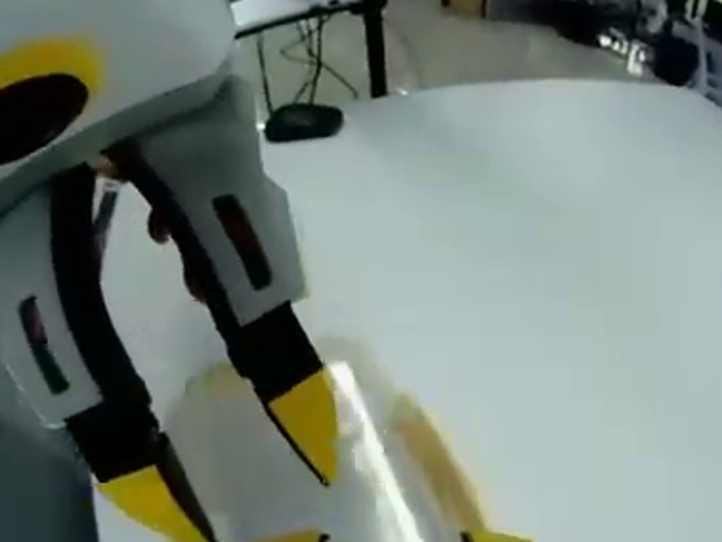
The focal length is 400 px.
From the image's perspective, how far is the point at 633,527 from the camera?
16.0cm

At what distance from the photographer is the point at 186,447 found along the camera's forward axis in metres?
0.229

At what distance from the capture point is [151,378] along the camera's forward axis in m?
0.268

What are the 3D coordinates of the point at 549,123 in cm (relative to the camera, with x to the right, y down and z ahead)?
(24.4, -20.9, 47.9)

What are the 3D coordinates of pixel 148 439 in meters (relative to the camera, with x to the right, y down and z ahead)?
(-0.064, 0.047, 0.100)

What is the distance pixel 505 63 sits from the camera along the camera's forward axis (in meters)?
2.720

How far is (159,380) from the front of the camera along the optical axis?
266mm

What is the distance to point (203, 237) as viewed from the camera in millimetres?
96

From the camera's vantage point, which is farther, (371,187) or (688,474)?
(371,187)

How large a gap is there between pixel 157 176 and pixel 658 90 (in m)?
0.935

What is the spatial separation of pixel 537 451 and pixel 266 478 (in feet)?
0.536

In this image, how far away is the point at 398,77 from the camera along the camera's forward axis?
2537 millimetres

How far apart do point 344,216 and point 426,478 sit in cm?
23.7

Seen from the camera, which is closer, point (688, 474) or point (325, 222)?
point (688, 474)

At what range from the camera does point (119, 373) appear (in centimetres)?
9.6

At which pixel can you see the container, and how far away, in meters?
(348, 502), 0.198 meters

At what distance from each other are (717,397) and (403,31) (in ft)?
12.946

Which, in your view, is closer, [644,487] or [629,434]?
[644,487]
